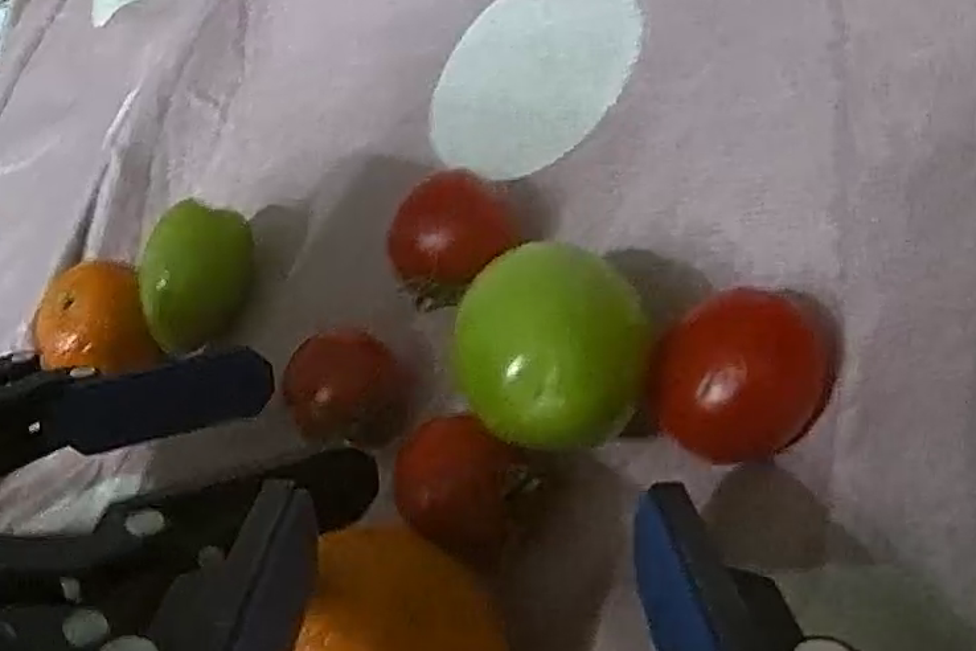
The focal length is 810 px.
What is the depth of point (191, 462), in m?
0.22
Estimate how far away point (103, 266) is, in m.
0.24
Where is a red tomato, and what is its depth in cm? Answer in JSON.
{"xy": [746, 361], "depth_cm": 12.5}
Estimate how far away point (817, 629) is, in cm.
10.5
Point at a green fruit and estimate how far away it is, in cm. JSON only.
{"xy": [556, 338], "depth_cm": 12.6}
